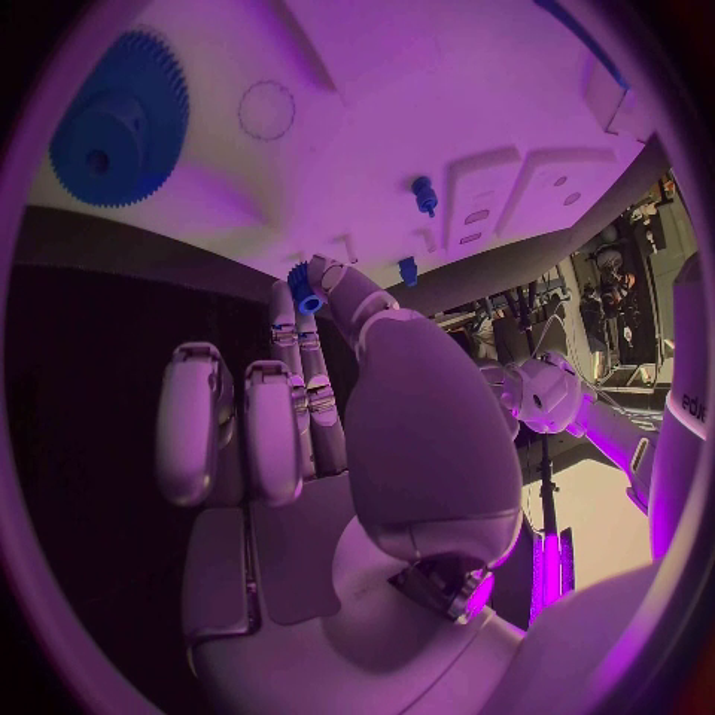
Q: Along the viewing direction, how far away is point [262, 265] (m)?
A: It's 0.160 metres away.
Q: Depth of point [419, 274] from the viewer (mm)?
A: About 276 millimetres from the camera.
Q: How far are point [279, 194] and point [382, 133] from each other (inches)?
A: Around 2.5 inches.
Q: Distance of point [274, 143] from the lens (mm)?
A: Maybe 70 millimetres.
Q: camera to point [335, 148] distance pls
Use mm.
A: 82 millimetres.
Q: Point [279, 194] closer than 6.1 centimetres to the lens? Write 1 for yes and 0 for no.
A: 0
